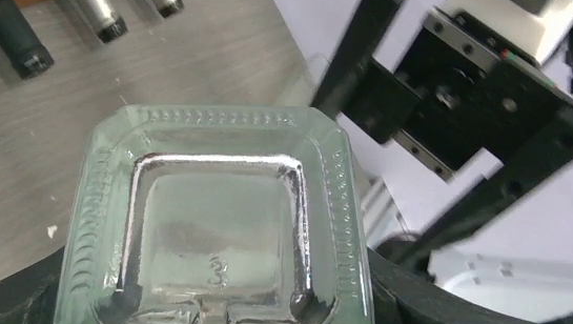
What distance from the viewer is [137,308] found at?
0.084m

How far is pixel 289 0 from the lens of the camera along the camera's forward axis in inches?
29.38

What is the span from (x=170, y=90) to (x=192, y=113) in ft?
1.314

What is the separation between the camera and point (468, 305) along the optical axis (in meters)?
0.087

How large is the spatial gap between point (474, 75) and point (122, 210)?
0.758 feet

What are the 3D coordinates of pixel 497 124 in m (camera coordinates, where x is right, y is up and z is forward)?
(0.114, 0.020, 0.267)

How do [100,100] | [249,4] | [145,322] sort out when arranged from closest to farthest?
[145,322], [100,100], [249,4]

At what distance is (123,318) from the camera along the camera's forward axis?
83mm

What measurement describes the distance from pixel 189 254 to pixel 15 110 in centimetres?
32.6

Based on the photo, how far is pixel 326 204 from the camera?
100 millimetres

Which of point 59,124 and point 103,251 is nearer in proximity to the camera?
point 103,251

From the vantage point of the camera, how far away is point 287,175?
104mm

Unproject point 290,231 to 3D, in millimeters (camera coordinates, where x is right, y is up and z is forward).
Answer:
(1, -15, 97)

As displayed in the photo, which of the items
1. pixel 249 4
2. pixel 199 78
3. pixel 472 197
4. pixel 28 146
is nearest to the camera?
pixel 472 197

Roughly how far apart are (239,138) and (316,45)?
677mm

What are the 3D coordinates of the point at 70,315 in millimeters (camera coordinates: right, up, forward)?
(-41, -29, 80)

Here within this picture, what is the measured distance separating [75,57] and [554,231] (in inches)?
27.63

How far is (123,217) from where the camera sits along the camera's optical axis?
0.310 feet

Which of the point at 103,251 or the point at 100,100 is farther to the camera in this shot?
the point at 100,100

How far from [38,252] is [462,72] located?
314 mm

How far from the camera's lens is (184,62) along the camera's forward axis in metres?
0.523

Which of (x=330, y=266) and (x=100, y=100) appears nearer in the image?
(x=330, y=266)

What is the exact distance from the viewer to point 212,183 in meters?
0.102
